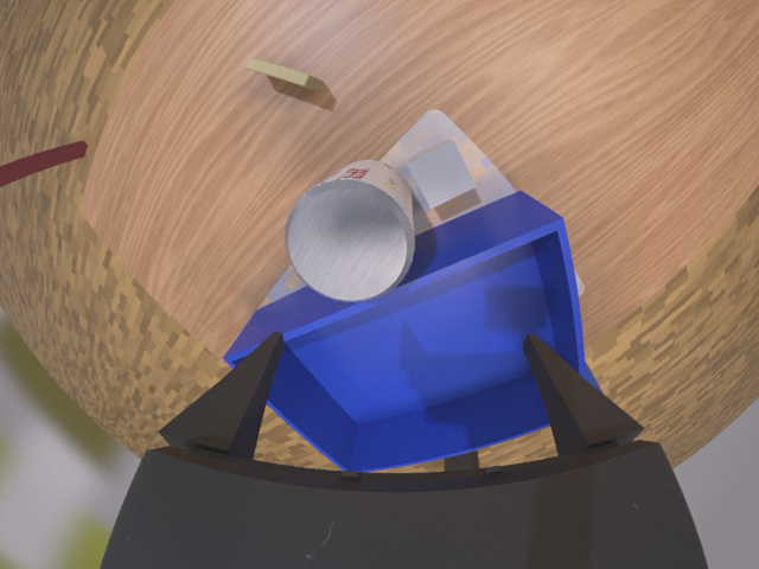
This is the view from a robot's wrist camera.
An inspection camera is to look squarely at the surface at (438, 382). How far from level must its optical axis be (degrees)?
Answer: 90 degrees.
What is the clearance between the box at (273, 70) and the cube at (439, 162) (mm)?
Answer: 95 mm.
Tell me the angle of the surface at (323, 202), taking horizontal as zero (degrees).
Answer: 0 degrees.
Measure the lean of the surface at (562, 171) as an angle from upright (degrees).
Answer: 90 degrees.
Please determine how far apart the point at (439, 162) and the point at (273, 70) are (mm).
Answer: 141 mm.
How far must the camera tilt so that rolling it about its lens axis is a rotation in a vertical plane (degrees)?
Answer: 61 degrees.
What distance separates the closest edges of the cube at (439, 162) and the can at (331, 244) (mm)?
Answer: 9 mm.
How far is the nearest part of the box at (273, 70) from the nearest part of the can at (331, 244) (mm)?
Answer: 69 mm.
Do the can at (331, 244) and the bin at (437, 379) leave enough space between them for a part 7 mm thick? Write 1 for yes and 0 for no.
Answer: 1
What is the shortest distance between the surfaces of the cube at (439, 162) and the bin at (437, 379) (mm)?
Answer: 27 mm.
